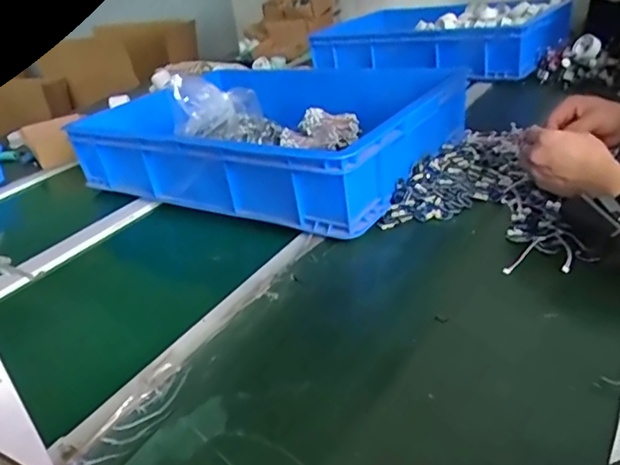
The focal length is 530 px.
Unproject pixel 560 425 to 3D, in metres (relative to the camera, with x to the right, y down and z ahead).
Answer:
(0.200, 0.154, 0.425)

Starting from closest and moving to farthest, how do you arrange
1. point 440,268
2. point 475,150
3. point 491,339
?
point 491,339 < point 440,268 < point 475,150

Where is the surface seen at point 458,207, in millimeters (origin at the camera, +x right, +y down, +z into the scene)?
(206, -35, 742)

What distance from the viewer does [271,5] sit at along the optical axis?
6.695 ft

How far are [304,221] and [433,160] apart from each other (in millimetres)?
250

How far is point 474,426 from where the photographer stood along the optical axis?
43.1 centimetres

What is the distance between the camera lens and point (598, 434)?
16.54 inches

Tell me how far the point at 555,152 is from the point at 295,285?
361 millimetres

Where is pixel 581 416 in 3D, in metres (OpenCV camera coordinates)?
(0.219, 0.149, 0.431)

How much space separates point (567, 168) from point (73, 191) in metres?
0.976

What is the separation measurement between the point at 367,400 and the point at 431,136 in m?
0.502

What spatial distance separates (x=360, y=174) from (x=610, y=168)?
0.291 metres

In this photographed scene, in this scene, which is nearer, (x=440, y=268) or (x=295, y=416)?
(x=295, y=416)

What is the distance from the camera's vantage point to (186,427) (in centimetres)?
45.1

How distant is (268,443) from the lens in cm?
43.1

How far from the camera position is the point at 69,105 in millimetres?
2548

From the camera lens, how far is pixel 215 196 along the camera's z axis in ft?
2.653

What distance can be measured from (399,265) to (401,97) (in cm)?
49.1

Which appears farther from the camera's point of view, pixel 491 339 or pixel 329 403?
pixel 491 339

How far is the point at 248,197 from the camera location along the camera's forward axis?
0.764m

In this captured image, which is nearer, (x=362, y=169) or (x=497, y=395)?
(x=497, y=395)

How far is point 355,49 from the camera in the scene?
1444 mm

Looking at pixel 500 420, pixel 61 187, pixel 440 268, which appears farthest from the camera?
pixel 61 187
